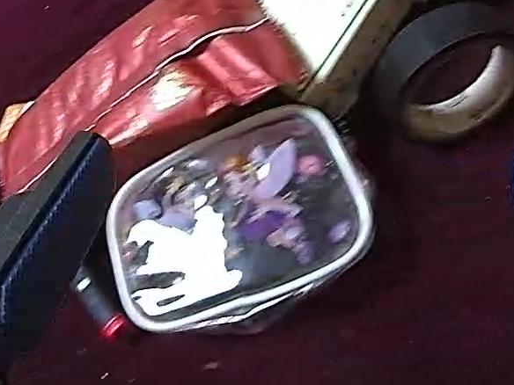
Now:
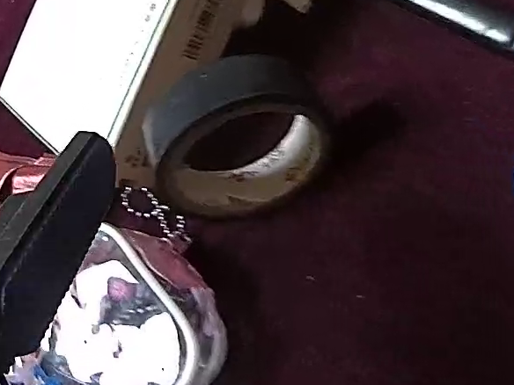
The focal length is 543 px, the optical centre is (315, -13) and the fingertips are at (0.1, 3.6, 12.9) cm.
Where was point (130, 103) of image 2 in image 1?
[352, 33]
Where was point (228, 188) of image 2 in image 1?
[426, 115]
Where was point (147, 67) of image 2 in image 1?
[372, 4]
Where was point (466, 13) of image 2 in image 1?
out of view
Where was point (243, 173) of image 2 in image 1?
[436, 108]
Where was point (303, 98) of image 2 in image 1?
out of view
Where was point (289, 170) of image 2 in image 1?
[474, 110]
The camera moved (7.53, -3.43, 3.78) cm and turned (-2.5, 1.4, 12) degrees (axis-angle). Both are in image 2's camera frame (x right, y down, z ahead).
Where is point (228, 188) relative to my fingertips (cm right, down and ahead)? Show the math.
Match in image 1: (426, 115)
Lens distortion: large, but it has little effect on this depth
With the camera's turn undone = (426, 115) rotated by (2.5, -1.4, -12) degrees = (433, 66)
Parallax in x = 433 − 228 = 205 px
Pixels from centre = 433 − 315 = 118 px
Depth = (focal length × move right − pixels from centre × move ahead) ÷ parallax = (543 × 7.53 − 118 × 3.78) ÷ 205 = (4088.79 − 446.04) ÷ 205 = 3642.75 ÷ 205 = 17.8 cm
Right of the camera ≈ -3.0 cm
Down from the camera ≈ 7.0 cm
From the fingertips = (right, down, depth) − fingertips = (-3.0, 7.0, 17.8) − (0.1, 3.6, 12.9) = (-3.1, 3.4, 4.9) cm
Between the fingers? no
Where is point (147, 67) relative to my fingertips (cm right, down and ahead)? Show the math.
Match in image 1: (372, 4)
Lens distortion: small
With the camera's turn undone = (372, 4) rotated by (2.5, -1.4, -12) degrees = (359, -30)
Parallax in x = 359 − 147 = 212 px
Pixels from centre = 359 − 315 = 44 px
Depth = (focal length × move right − pixels from centre × move ahead) ÷ parallax = (543 × 7.53 − 44 × 3.78) ÷ 212 = (4088.79 − 166.32) ÷ 212 = 3922.47 ÷ 212 = 18.5 cm
Right of the camera ≈ -6.0 cm
Down from the camera ≈ 2.8 cm
From the fingertips = (right, down, depth) − fingertips = (-6.0, 2.8, 18.5) − (0.1, 3.6, 12.9) = (-6.1, -0.8, 5.6) cm
Between the fingers? no
